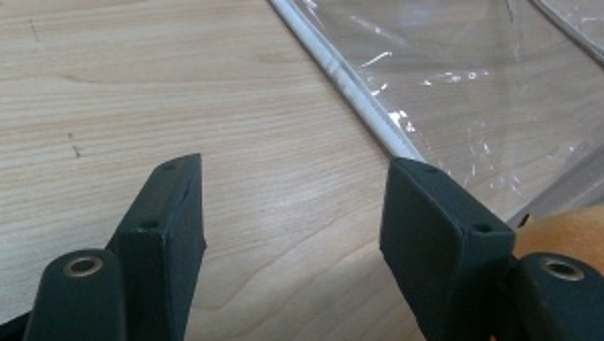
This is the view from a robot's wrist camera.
**Distance from the surface at <233, 321> to the orange plush located at <602, 239>? Measure in centimeters. Return JSON.**
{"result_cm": 9.8}

**Please verify whether the lens is less than 4.4 cm from the orange plush located at <602, 239>. Return JSON.**
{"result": false}

**Report the depth value at the surface at <233, 321>. Measure in centimeters. Return JSON.**
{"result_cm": 13.5}

**Is the surface at <180, 140> further back in the scene than the surface at <73, 200>? Return JSON.**
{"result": true}

